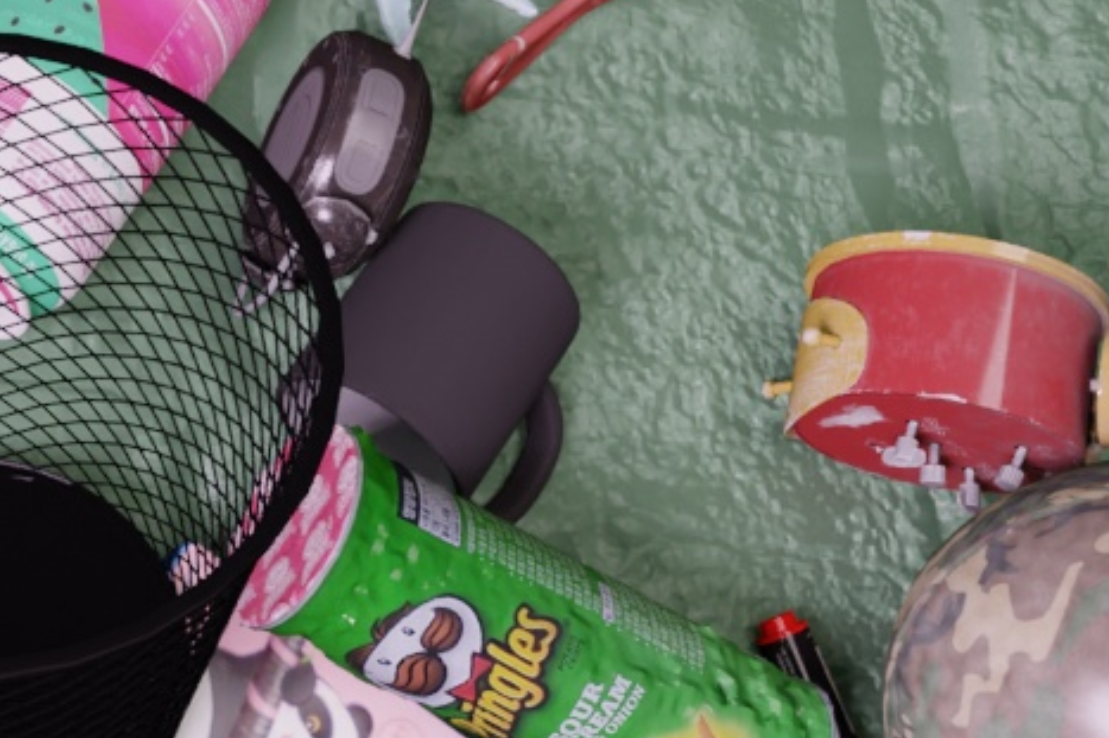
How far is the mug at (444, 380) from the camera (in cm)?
79.2
